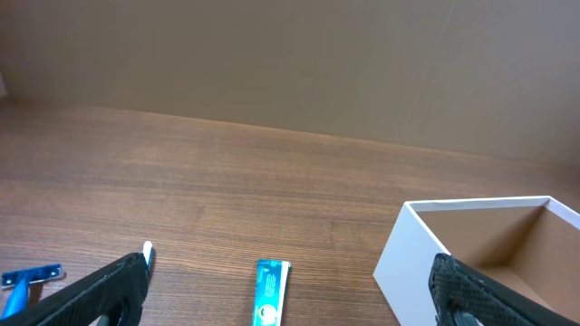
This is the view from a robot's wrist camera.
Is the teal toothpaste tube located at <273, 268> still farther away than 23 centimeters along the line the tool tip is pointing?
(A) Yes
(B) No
(B)
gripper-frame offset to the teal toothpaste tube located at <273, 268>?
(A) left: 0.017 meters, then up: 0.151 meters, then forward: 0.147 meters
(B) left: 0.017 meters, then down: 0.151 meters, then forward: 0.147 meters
(B)
